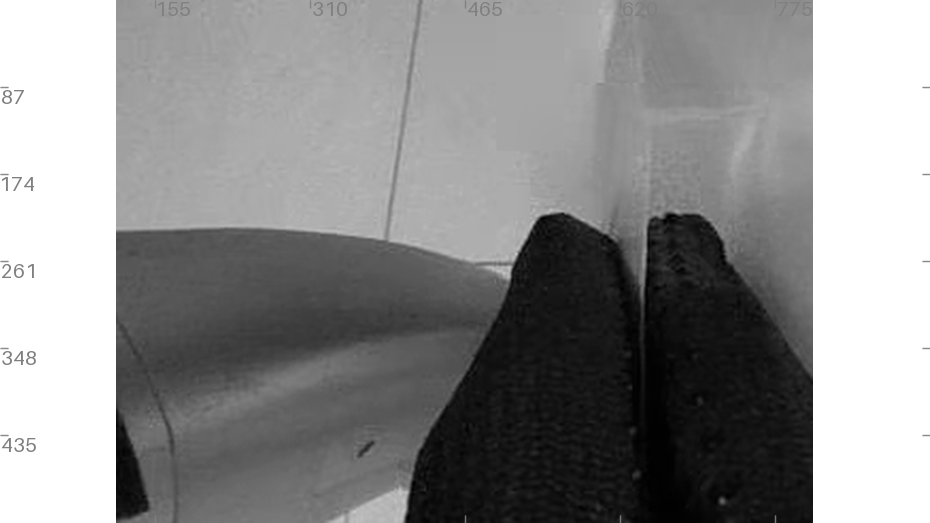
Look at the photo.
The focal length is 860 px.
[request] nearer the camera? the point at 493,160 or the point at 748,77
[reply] Of the point at 493,160 and the point at 748,77, nearest the camera position is the point at 748,77.
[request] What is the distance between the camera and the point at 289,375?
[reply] The depth of the point at 289,375 is 22.6 cm.
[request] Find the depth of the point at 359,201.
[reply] Along the camera's viewing axis, the point at 359,201 is 87.5 cm out.
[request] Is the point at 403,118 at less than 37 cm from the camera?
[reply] no
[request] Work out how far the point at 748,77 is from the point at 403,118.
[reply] The direct distance between the point at 748,77 and the point at 403,118 works out to 77.5 cm.
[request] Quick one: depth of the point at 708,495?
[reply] The point at 708,495 is at a depth of 6.1 cm.
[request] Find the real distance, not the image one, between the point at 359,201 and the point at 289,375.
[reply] A straight line from the point at 359,201 to the point at 289,375 would be 65.8 cm long.
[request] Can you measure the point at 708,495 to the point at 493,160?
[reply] distance from the point at 708,495 to the point at 493,160 is roughly 76.6 cm
